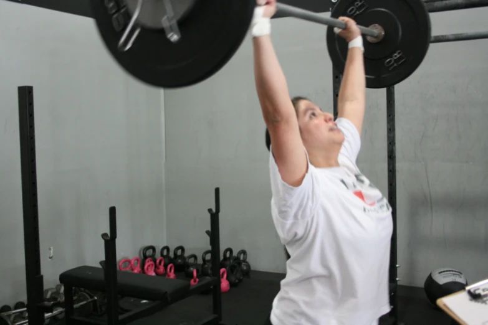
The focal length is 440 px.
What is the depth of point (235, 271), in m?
3.463
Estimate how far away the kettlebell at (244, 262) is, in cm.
367.2
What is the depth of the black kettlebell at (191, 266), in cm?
353.7
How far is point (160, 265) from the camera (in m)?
3.568
